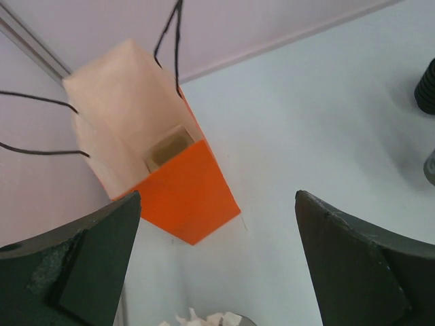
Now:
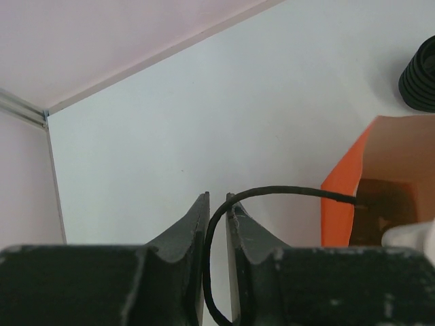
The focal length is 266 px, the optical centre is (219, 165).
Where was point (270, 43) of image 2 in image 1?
[305, 62]
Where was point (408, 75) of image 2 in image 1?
[423, 85]
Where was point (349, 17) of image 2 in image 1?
[370, 46]
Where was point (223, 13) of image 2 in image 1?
[267, 38]
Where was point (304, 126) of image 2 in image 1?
[334, 123]
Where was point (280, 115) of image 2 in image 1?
[314, 114]
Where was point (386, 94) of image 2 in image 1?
[403, 101]
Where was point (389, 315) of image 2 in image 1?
on the gripper
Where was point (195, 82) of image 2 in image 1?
[241, 88]
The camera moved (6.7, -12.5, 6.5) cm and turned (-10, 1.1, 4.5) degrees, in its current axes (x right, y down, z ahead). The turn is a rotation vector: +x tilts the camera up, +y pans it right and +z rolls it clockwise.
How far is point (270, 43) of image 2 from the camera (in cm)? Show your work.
Match in image 1: (305, 62)
Lens distortion: small
Corrected for the turn = (305, 62) rotated by (10, -1.1, -4.5) degrees = (296, -2)
Disparity in y = -2 - 43 = -45 px
Pixels from centre = -2 - 165 = -167 px
Depth = (focal length · move down - pixels from centre · move ahead) / disparity = (266 · (-12.5) - (-167) · 6.5) / (-45) = (-3325 - (-1085.5)) / (-45) = -2239.5 / (-45) = 49.8 cm
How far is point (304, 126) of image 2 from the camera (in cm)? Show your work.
Match in image 1: (334, 123)
Lens distortion: small
Corrected for the turn = (334, 123) rotated by (10, -1.1, -4.5) degrees = (328, 65)
Disparity in y = 65 - 126 = -61 px
Pixels from centre = 65 - 165 = -100 px
Depth = (focal length · move down - pixels from centre · move ahead) / disparity = (266 · (-12.5) - (-100) · 6.5) / (-61) = (-3325 - (-650)) / (-61) = -2675 / (-61) = 43.9 cm
